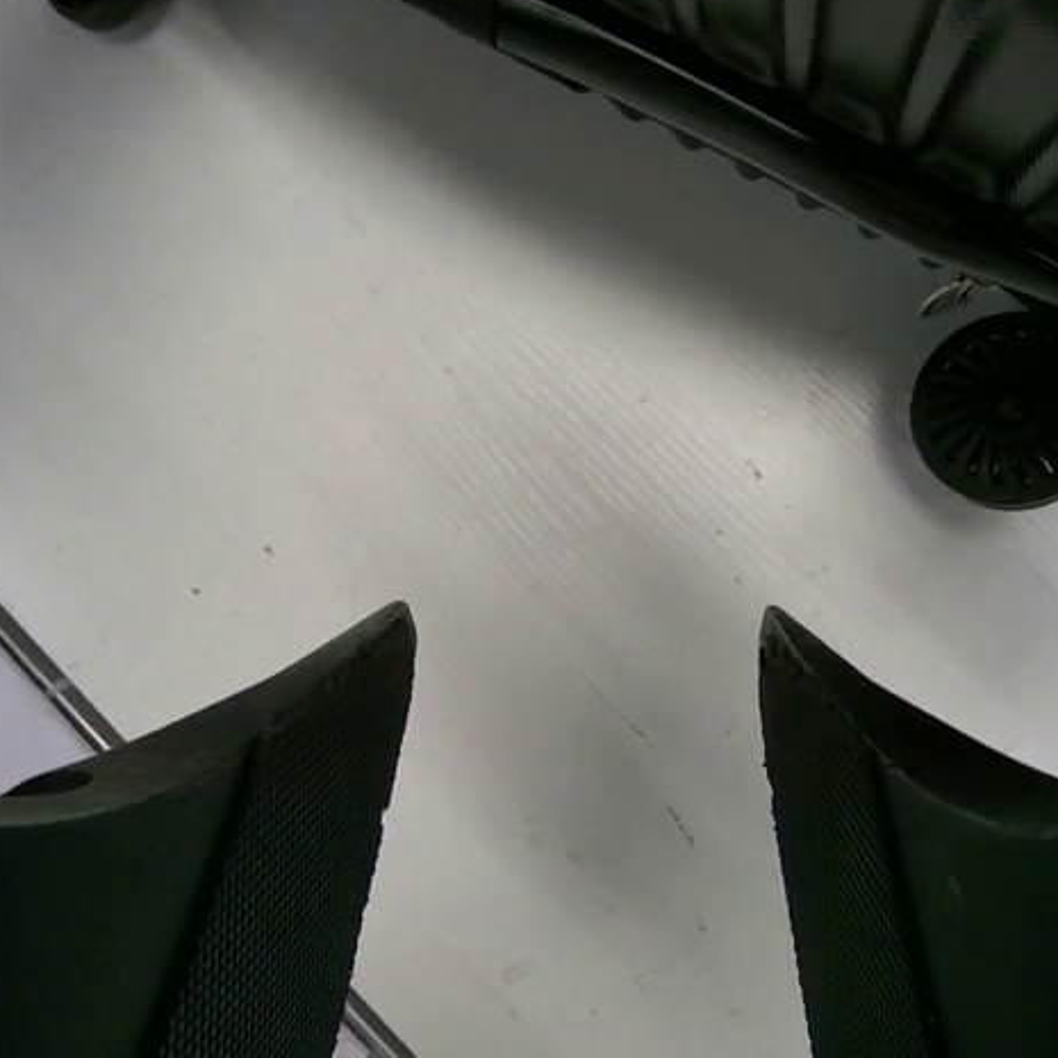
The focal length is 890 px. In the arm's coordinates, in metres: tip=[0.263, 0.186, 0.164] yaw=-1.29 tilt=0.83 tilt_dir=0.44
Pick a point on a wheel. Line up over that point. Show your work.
Wheel: pixel (1018, 399)
Spot straight below the gripper: (683, 543)
Offset right in the image ≈ 0.099 m
Offset up in the image ≈ 0.045 m
Image right, in the arm's axes = (cos(yaw), sin(yaw)) = (cos(-1.29), sin(-1.29)) = (0.277, -0.961)
Image up, in the arm's axes = (-sin(yaw), cos(yaw)) = (0.961, 0.277)
Move = offset right × image right + offset up × image up = 0.099 × (0.277, -0.961) + 0.045 × (0.961, 0.277) = (0.071, -0.083) m
New position = tip + move = (0.263, 0.186) + (0.071, -0.083) = (0.334, 0.103) m
Length of the move = √(0.071² + (-0.083)²) = 0.109 m
Lined up before moving (within 0.02 m)? 0.109 ≥ 0.02, so no
